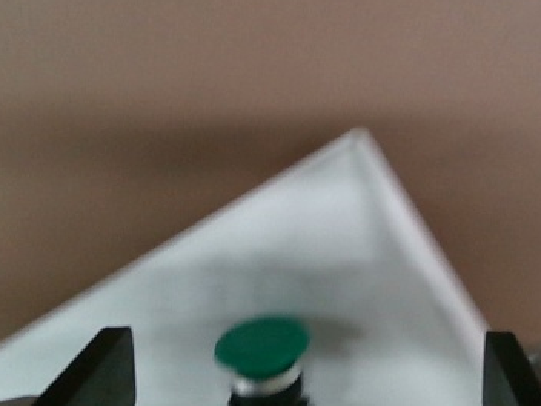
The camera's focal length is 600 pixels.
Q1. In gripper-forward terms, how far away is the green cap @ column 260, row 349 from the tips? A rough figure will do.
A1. 7 centimeters

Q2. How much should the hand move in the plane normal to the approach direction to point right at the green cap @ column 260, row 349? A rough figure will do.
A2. 3 centimeters to the left, then 4 centimeters down

